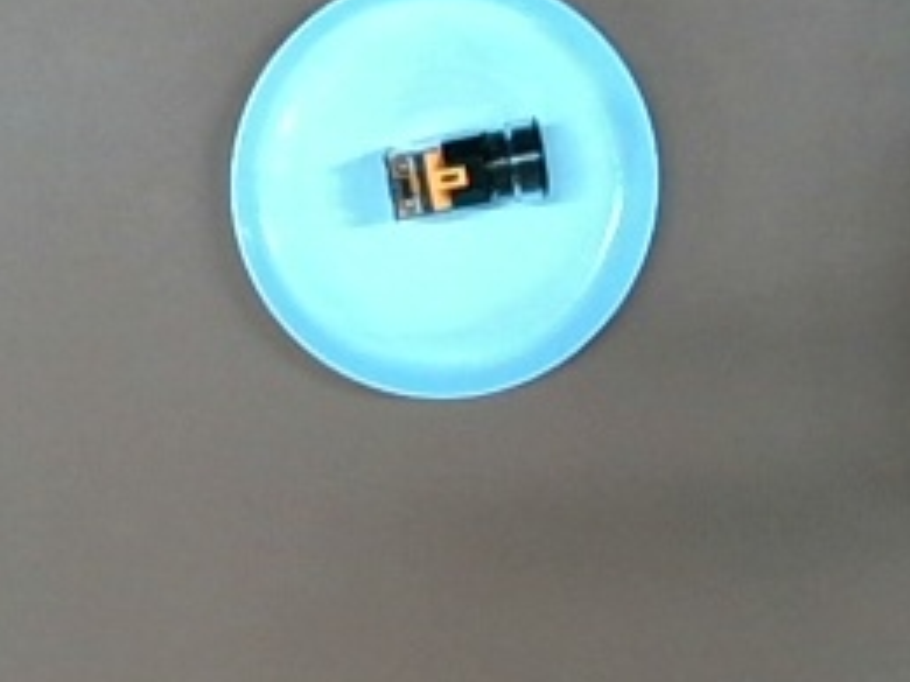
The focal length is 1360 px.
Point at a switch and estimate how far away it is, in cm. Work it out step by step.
Location: (460, 173)
Endpoints: (391, 185), (543, 159)
Size in the image = √((543 − 391)² + (185 − 159)²) = 154 px
Physical size ≈ 6.6 cm
Distance from the camera = focal length × physical size ÷ size in the image = 1360 × 6.6 ÷ 154 = 58.3 cm
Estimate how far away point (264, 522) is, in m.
0.632
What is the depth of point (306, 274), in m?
0.609
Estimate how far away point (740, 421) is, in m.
0.624
